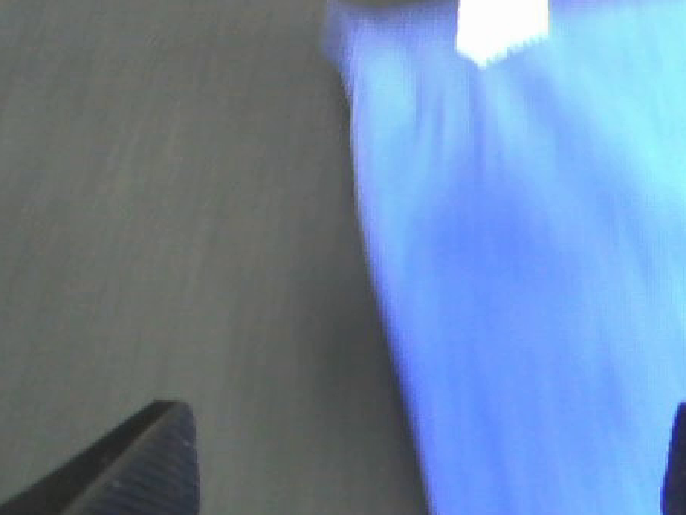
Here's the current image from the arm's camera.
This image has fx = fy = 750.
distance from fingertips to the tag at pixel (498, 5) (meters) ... 0.199
